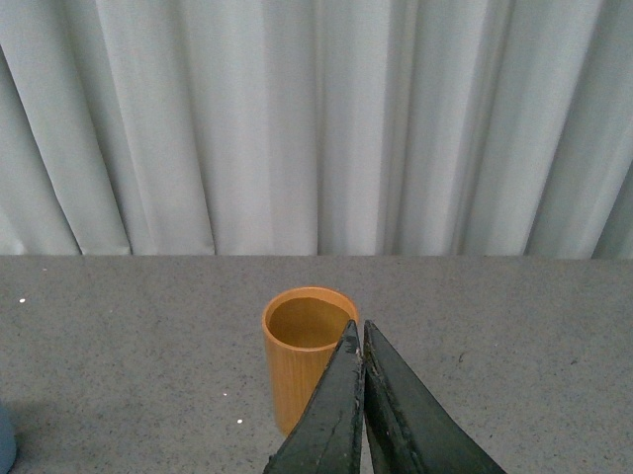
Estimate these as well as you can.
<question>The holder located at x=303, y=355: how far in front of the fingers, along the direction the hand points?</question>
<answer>14.6 cm</answer>
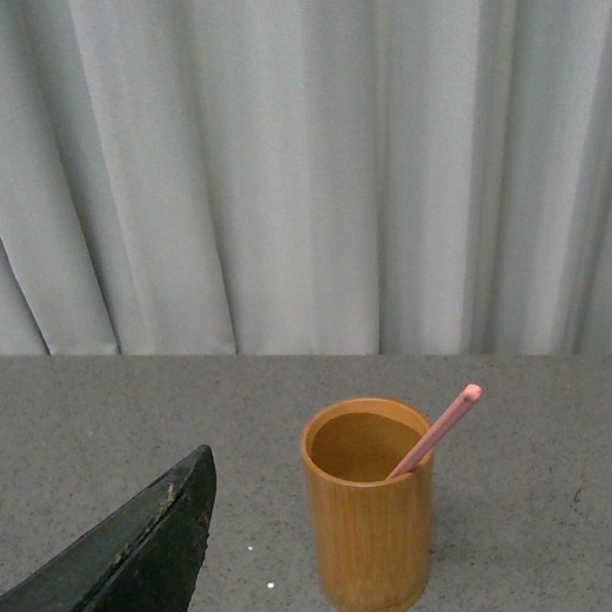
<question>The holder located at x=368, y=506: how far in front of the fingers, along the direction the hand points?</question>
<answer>14.9 cm</answer>
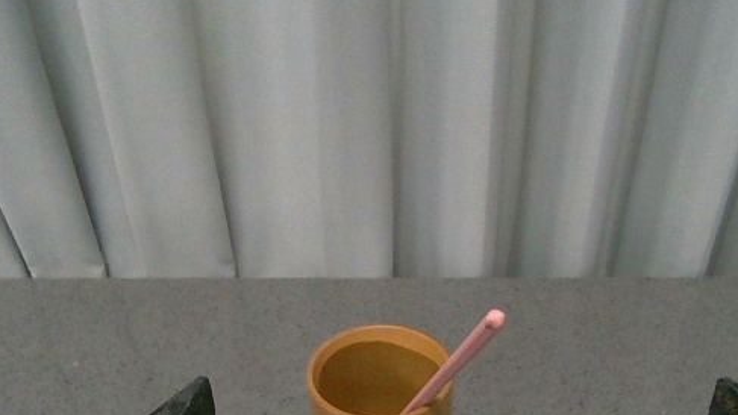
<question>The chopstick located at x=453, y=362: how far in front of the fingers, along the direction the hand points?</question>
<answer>13.9 cm</answer>
